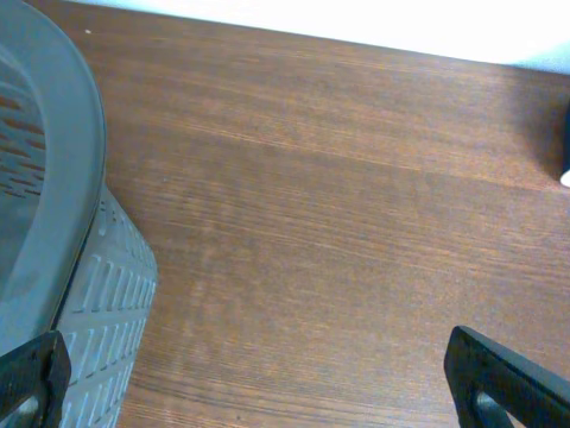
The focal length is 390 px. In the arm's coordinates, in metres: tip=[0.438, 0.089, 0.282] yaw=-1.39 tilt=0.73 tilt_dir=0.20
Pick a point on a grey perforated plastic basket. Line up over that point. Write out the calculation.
Grey perforated plastic basket: pixel (6, 226)
Where the gripper would land: (263, 331)
Offset right in the picture: about -0.258 m
Offset up in the picture: about 0.097 m
Picture right, in the arm's axes = (cos(yaw), sin(yaw)) = (cos(-1.39), sin(-1.39)) = (0.180, -0.984)
Picture up, in the arm's axes = (-sin(yaw), cos(yaw)) = (0.984, 0.180)
Move = offset right * picture right + offset up * picture up = -0.258 * (0.180, -0.984) + 0.097 * (0.984, 0.180) = (0.049, 0.271) m
Goal = tip + move = (0.438, 0.089) + (0.049, 0.271) = (0.487, 0.360) m
Length of the move = sqrt(0.049^2 + 0.271^2) = 0.275 m
Lined up before the move (within 0.02 m)? 0.275 >= 0.02, so no
